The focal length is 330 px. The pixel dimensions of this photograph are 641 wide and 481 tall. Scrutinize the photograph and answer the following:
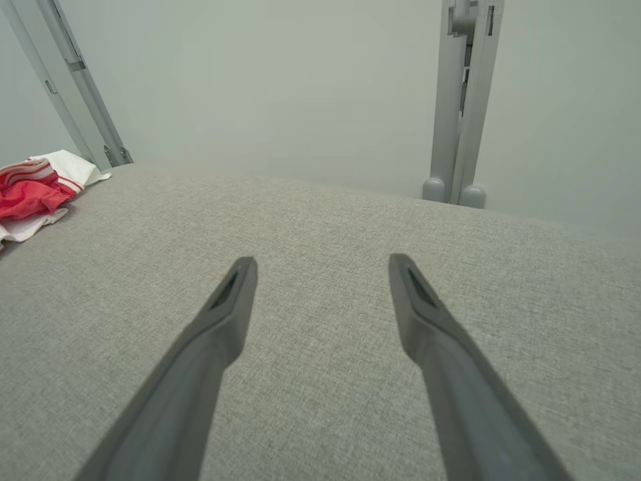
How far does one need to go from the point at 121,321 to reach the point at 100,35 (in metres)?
0.935

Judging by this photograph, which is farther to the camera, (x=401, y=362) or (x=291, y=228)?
(x=291, y=228)

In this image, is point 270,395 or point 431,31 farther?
point 431,31

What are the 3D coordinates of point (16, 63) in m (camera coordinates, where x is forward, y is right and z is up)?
(0.763, -0.758, 0.443)

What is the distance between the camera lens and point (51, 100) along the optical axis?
84.6 cm

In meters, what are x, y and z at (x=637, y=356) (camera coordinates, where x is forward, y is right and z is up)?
(0.164, 0.160, -0.058)

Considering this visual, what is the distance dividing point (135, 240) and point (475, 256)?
0.963 feet

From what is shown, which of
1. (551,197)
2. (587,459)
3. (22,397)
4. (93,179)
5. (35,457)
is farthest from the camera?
(551,197)

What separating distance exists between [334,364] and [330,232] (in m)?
0.127

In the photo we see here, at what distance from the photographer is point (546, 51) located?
0.419 metres

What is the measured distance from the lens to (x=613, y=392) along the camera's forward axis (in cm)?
15.1

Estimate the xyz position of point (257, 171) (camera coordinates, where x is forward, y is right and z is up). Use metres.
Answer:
(0.814, -0.156, 0.172)

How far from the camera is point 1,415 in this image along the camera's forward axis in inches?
6.97

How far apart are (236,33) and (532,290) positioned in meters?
0.676

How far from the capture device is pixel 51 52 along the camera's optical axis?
32.31 inches

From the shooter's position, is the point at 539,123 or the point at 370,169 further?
the point at 370,169

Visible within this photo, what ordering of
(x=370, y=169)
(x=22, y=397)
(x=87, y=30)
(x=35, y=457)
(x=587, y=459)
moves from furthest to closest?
(x=87, y=30) → (x=370, y=169) → (x=22, y=397) → (x=35, y=457) → (x=587, y=459)

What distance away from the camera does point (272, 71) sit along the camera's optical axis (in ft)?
2.093

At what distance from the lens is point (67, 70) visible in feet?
2.840

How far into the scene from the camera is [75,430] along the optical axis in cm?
16.5

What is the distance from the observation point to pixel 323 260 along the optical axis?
249mm

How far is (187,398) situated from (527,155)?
0.574 metres

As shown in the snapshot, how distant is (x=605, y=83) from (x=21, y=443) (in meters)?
0.645
